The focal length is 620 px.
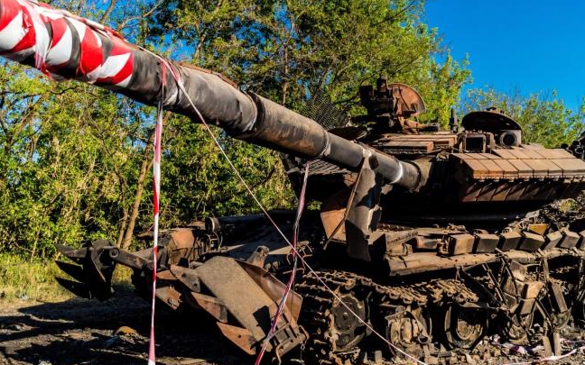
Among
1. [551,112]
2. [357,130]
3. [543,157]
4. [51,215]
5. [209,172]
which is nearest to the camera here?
[357,130]

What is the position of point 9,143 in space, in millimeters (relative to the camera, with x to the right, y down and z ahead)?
(-5990, -820, 13286)

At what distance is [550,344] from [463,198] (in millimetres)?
2211

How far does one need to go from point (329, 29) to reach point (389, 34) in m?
2.54

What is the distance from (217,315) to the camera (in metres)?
5.65

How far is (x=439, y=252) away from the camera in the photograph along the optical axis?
23.6 ft

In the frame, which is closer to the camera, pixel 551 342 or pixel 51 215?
pixel 551 342

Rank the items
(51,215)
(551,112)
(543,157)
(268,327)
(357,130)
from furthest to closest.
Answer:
(551,112) → (51,215) → (543,157) → (357,130) → (268,327)

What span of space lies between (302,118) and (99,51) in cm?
209

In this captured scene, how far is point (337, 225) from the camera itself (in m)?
6.62

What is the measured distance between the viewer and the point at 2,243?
13.3 meters

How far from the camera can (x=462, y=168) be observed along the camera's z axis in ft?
24.0

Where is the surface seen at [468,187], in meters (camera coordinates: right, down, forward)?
(2.11, 0.05, 7.38)

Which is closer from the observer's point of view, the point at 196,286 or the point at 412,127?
the point at 196,286

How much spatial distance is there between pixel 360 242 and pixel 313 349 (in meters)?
1.18

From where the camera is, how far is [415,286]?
280 inches

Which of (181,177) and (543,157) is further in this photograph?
(181,177)

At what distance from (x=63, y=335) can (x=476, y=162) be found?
18.8 ft

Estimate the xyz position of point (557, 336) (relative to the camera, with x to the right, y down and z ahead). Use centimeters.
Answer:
(341, 199, 787)

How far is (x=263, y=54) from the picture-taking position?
20.3m

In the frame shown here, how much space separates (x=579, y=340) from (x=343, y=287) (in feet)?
14.4

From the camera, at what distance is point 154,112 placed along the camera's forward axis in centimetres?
1498

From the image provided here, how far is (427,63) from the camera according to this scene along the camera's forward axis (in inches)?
1002
